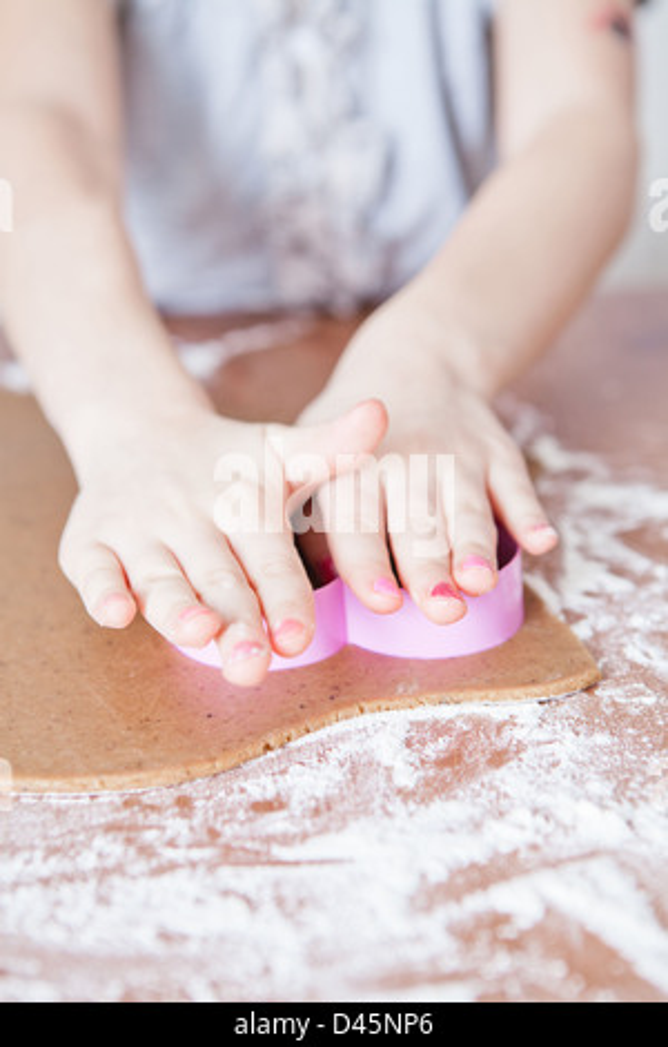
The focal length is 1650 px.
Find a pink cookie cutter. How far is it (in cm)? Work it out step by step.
Pixel: (408, 622)
Endpoints: (185, 653), (519, 604)
Apparent span = √((519 − 185)² + (653 − 604)²) = 338 px
Real span ≈ 9.8 cm
Distance = focal length × real span ÷ apparent span = 1650 × 9.8 ÷ 338 = 47.8 cm
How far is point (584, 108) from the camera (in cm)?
68.1
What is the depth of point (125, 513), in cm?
50.3
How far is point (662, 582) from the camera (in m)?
0.52
